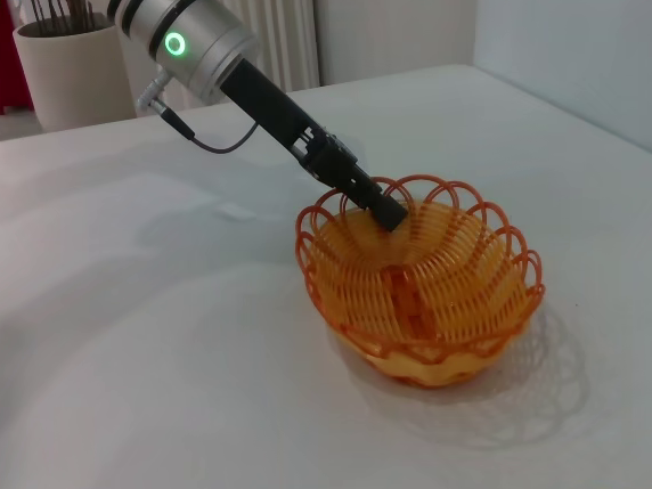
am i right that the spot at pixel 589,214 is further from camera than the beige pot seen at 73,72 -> no
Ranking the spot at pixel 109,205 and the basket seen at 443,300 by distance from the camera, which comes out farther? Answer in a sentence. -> Of the spot at pixel 109,205 and the basket seen at 443,300, the more distant from the viewpoint is the spot at pixel 109,205.
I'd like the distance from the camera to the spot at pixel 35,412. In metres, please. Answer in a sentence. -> Along the camera's viewing axis, the spot at pixel 35,412 is 0.351 metres out.
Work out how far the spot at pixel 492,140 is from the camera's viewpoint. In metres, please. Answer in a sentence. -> From where the picture was taken, the spot at pixel 492,140 is about 0.612 metres away.
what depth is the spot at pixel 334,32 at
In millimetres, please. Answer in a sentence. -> Measured from the camera, the spot at pixel 334,32 is 1618 millimetres away.
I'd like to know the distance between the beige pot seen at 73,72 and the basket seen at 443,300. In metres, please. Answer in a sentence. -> Between the beige pot seen at 73,72 and the basket seen at 443,300, the distance is 1.791 metres.
